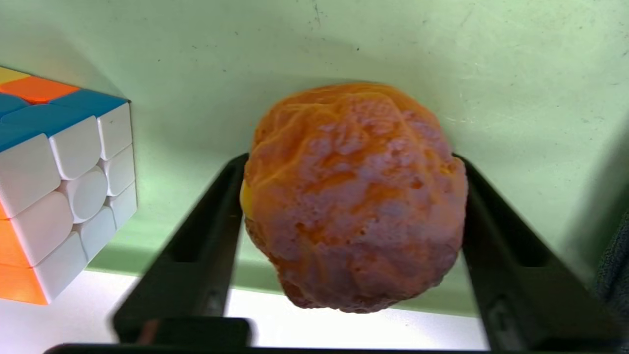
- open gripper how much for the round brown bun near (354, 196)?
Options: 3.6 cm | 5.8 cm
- 5.8 cm
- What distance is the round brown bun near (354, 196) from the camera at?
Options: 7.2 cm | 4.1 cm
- 7.2 cm
